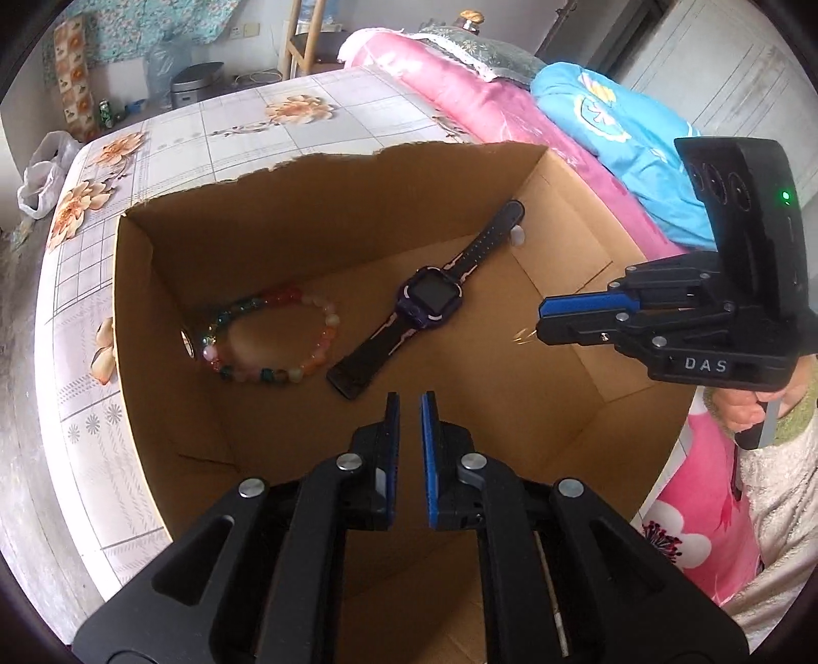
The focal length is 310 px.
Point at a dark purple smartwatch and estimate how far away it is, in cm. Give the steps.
Position in the image: (432, 297)
Endpoints: (409, 277), (450, 317)
Span in pixels = sqrt((450 - 409)^2 + (317 - 277)^2) = 57 px
Actual span ≈ 4.2 cm
Depth = focal length * actual span / span in pixels = 310 * 4.2 / 57 = 22.8 cm
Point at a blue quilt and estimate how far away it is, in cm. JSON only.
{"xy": [629, 138], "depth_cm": 40.9}
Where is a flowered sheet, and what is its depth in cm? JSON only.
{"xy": [246, 123], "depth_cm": 29.6}
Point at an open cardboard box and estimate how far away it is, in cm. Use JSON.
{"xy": [317, 215], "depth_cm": 16.7}
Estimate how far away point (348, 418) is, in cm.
18.7
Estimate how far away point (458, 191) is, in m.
0.216
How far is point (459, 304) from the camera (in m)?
0.234
